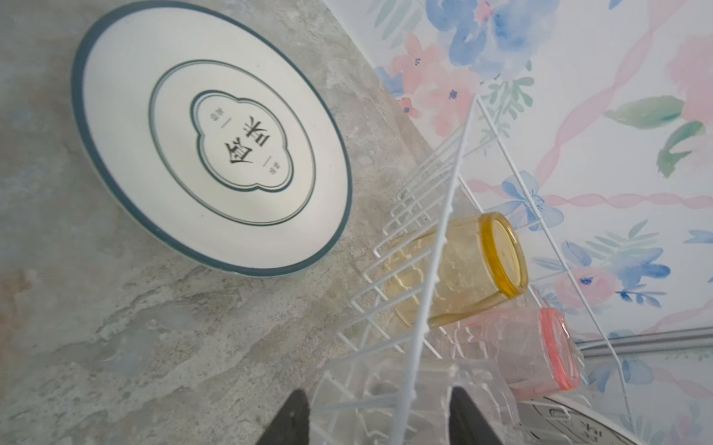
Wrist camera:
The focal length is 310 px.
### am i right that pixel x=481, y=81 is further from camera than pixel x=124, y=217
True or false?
true

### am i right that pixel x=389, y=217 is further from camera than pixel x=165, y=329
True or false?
true

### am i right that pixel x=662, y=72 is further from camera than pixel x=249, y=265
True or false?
true

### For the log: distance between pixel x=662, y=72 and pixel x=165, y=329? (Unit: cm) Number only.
55.8

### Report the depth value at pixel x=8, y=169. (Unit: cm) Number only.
14.5

